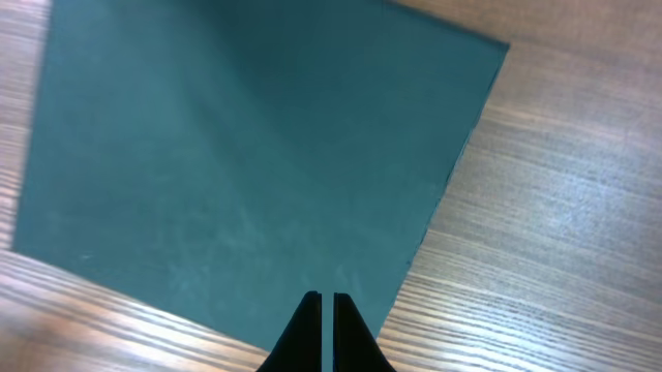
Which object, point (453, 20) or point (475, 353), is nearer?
point (453, 20)

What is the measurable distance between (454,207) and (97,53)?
226 mm

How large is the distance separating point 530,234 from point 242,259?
19.8cm

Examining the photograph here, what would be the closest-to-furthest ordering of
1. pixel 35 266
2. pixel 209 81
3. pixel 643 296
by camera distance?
pixel 209 81 → pixel 643 296 → pixel 35 266

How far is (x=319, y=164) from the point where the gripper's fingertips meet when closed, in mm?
76

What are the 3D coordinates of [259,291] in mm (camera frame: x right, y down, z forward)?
(-35, 55, 172)

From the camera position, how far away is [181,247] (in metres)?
0.171

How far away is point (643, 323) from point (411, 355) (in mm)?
168

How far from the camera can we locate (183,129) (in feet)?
0.511

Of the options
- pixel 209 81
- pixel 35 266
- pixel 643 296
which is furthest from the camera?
pixel 35 266

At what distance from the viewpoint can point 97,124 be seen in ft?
0.524

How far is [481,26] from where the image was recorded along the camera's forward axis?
214 millimetres

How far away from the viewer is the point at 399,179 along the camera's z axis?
15.4cm

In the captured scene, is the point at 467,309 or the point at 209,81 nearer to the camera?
the point at 209,81

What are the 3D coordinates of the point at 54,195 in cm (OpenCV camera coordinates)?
(-14.1, 0.6, 17.1)

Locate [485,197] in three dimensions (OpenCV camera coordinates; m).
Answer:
(0.110, 0.009, 0.234)

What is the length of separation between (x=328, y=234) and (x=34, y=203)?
0.154m

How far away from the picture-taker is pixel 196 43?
14.8 cm

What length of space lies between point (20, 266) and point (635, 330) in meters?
0.483

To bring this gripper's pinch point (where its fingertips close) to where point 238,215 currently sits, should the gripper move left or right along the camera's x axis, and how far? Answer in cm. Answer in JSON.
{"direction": "left", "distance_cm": 4.4}

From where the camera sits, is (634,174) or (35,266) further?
(35,266)

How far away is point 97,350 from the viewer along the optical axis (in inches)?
11.29

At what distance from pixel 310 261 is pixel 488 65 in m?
0.120

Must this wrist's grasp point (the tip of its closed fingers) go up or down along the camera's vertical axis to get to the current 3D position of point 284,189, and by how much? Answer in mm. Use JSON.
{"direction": "up", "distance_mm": 33}

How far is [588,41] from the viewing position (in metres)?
0.210

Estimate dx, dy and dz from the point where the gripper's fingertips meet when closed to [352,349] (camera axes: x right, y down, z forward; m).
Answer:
(0.005, -0.005, -0.033)

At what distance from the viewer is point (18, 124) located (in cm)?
25.3
